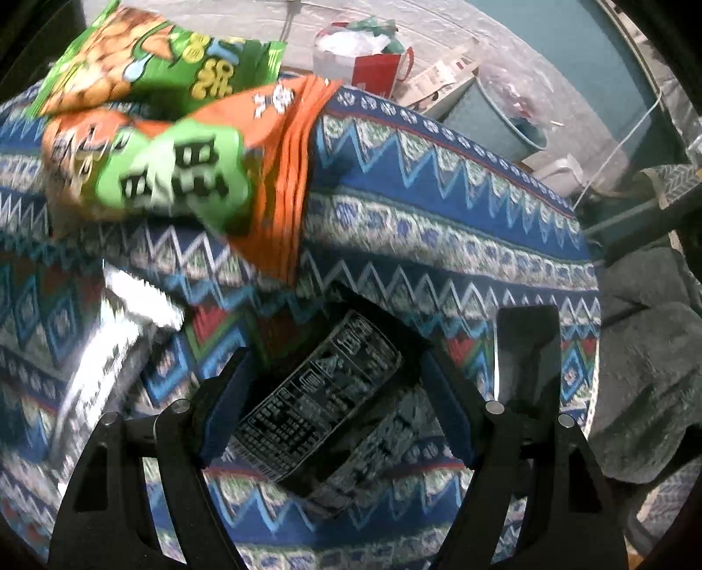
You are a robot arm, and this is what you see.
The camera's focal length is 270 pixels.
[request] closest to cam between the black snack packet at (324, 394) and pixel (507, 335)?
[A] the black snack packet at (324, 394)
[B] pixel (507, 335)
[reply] [A]
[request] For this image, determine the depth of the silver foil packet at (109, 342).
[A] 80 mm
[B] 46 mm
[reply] [A]
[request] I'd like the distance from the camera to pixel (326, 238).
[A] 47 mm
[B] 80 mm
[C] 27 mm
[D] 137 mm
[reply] [D]
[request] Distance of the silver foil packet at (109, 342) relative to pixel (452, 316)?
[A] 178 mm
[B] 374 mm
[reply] [A]
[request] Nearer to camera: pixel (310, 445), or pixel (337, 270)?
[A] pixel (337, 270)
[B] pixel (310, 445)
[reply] [B]
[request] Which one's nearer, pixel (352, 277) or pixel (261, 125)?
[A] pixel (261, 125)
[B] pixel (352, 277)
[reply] [A]
